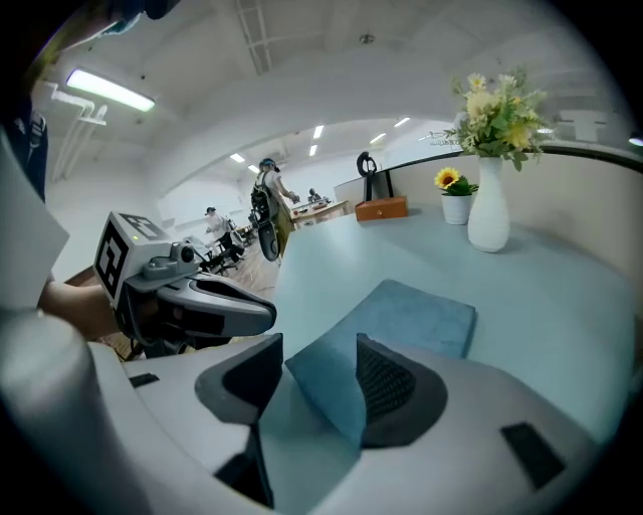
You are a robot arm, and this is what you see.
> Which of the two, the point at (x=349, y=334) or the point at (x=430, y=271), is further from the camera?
The point at (x=430, y=271)
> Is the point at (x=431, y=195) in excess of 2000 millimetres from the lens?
No
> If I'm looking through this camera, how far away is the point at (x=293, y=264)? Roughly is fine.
480 millimetres
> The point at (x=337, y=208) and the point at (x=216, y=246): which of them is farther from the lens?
The point at (x=216, y=246)
